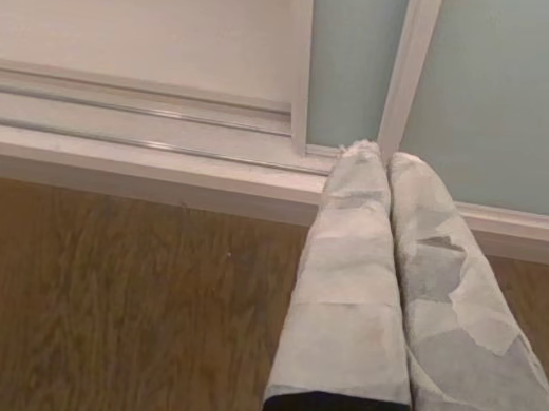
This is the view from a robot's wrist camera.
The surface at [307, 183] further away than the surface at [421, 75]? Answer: yes
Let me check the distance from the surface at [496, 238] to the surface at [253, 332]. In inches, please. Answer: 10.9 inches
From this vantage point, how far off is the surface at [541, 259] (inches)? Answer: 29.1 inches
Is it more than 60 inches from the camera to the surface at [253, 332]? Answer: no
